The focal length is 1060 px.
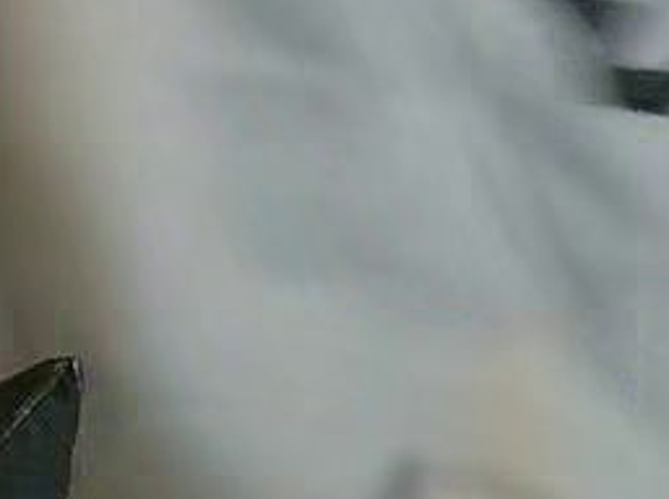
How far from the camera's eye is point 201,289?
111 millimetres

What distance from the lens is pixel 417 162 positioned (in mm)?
128

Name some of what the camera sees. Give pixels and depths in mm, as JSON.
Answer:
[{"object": "blurred blanket", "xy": [514, 165], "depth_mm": 137}]

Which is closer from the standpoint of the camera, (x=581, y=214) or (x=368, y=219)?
(x=368, y=219)

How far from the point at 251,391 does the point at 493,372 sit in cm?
3.6

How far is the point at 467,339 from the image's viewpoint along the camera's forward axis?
133mm

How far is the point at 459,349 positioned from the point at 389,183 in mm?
23

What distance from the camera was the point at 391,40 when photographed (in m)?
0.13

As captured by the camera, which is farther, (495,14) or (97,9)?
(495,14)

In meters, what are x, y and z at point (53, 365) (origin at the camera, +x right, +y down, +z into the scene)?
(-0.030, 0.012, 0.112)

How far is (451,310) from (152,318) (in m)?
0.04

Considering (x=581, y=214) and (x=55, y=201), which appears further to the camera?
(x=581, y=214)

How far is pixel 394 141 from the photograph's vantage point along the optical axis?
0.414ft

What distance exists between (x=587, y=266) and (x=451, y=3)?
40 millimetres

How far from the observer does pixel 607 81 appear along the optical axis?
5.80 inches

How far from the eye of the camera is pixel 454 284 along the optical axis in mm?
131

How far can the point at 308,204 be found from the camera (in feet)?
0.39

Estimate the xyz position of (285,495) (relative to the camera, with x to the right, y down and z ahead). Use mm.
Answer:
(-5, 27, 118)
